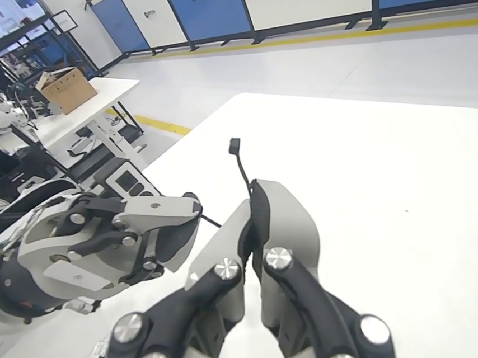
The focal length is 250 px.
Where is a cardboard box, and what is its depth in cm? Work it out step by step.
Location: (66, 83)
Opposite edges: (47, 100), (82, 73)
Apparent size = √((82 − 47)² + (100 − 73)²) = 44 px
Real size ≈ 23.1 cm
Distance = focal length × real size ÷ apparent size = 250 × 23.1 ÷ 44 = 131.2 cm
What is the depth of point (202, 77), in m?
2.772
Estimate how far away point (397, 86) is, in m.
1.559
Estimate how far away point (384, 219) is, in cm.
31.9
